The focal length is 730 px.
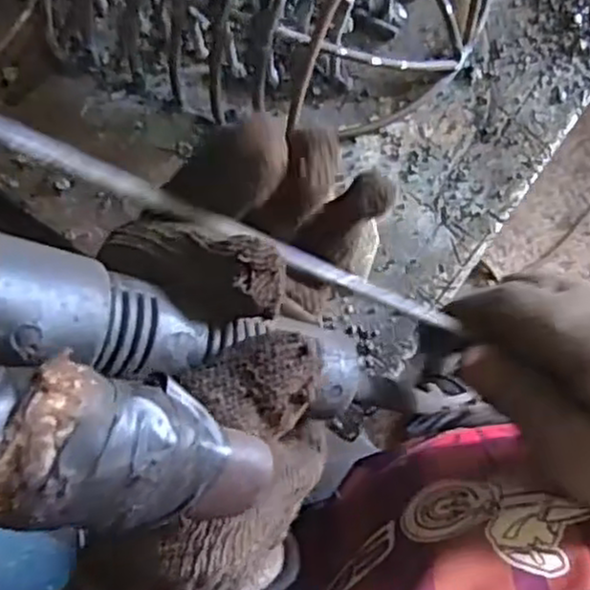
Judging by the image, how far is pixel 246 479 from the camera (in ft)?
0.61

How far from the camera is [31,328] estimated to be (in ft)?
0.61

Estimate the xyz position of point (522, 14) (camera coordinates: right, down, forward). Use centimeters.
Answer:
(13.1, -16.0, 39.0)

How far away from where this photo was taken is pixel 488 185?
0.39 m

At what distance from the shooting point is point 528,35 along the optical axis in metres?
0.39

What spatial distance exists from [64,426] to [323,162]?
0.13m

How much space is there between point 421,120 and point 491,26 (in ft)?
0.23

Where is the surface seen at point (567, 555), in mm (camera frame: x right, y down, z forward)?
(106, 99, 276)

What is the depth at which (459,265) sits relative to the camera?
384 mm

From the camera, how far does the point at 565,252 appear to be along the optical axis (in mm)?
1276

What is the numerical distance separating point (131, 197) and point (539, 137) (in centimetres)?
25.0

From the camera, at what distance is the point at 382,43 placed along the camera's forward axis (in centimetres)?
39.2

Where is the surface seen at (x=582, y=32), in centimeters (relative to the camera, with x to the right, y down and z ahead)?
(16.5, -15.1, 38.7)

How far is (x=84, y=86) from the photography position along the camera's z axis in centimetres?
39.0

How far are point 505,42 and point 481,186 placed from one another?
85 mm

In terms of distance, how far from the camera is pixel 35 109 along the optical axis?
0.39 meters
